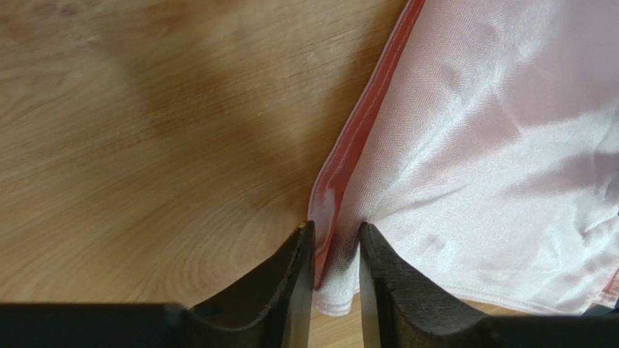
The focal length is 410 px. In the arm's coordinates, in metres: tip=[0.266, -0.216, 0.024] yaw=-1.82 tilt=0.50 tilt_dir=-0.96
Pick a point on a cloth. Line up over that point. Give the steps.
Cloth: at (551, 80)
Spot straight below the gripper: (327, 215)
Error right in the picture ≈ 0.100 m
Error up in the picture ≈ 0.044 m
Picture right, in the arm's axes = (cos(yaw), sin(yaw)) = (cos(-1.82), sin(-1.82)) = (-0.247, -0.969)
Picture up, in the arm's axes = (-sin(yaw), cos(yaw)) = (0.969, -0.247)
Move = error right × picture right + error up × picture up = 0.100 × (-0.247, -0.969) + 0.044 × (0.969, -0.247) = (0.018, -0.108) m
New position = tip + move = (0.266, -0.216) + (0.018, -0.108) = (0.284, -0.324) m
Distance to move = √(0.018² + (-0.108)²) = 0.109 m
Already lined up (within 0.02 m)? 0.109 ≥ 0.02, so no
